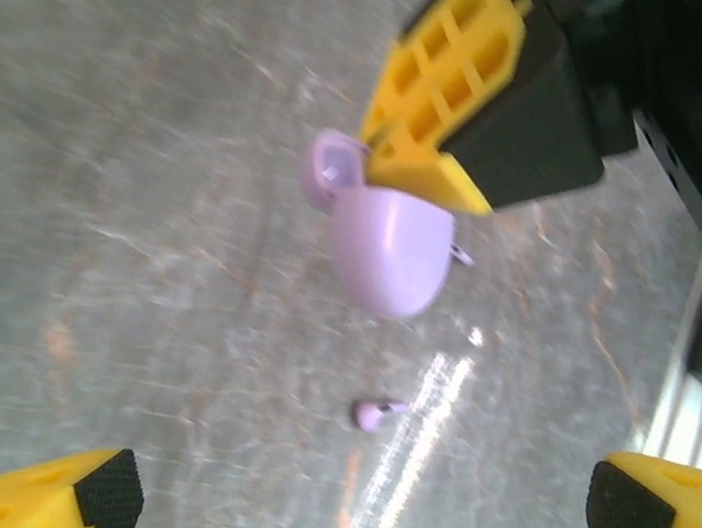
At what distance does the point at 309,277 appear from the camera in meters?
0.31

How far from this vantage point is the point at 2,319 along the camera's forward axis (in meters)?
0.26

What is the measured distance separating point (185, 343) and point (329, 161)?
0.18m

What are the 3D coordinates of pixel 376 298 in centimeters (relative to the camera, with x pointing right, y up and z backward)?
(0.6, -0.9, -13.4)

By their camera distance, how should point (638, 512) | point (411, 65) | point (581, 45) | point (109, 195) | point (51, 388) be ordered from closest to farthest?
point (638, 512)
point (581, 45)
point (411, 65)
point (51, 388)
point (109, 195)

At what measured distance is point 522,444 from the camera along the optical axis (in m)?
0.34

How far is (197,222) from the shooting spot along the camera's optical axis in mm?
298

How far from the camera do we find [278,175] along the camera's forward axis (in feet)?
1.05

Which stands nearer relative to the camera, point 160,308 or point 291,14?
point 160,308

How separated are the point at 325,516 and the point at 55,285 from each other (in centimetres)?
18.8

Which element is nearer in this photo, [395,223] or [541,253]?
[395,223]

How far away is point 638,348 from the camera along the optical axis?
15.11 inches

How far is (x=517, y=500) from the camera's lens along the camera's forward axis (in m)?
0.33

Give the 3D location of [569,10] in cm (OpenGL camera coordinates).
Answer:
(4.7, 5.4, -11.3)

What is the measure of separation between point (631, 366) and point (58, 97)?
16.08 inches

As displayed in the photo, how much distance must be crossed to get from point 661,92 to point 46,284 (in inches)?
10.76

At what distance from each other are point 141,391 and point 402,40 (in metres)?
0.21

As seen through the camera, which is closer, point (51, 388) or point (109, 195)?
point (51, 388)

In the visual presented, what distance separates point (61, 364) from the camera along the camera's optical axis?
26.1 cm

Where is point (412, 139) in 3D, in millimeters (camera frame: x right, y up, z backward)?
(17, 35, -147)

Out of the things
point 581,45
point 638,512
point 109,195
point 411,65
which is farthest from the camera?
point 109,195

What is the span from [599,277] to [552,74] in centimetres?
30.8

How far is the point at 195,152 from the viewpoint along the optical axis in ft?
1.00
